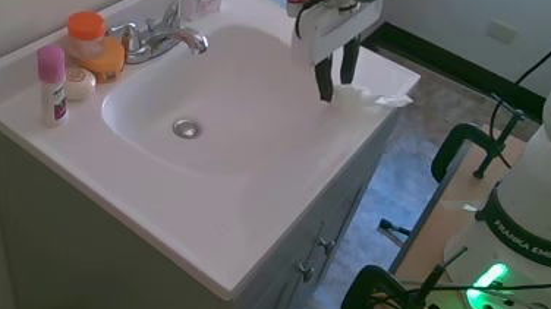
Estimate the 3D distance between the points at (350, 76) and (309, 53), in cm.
16.6
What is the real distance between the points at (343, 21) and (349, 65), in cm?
11.1
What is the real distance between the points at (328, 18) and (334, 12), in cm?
1.5
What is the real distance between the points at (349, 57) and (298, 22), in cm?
17.8
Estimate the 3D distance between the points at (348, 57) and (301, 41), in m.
0.155
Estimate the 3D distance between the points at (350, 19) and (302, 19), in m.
0.111
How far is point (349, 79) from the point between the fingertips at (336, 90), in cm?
3.2
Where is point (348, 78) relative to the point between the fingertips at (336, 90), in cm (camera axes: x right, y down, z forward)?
2.2, -2.1, 0.9
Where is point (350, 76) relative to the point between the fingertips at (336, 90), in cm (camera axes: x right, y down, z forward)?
2.6, -2.3, 0.3
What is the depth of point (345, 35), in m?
0.896
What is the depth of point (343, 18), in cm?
88.1
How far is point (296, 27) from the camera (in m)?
0.830
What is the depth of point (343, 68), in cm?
98.1
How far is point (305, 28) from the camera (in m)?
0.830
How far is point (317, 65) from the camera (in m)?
0.912
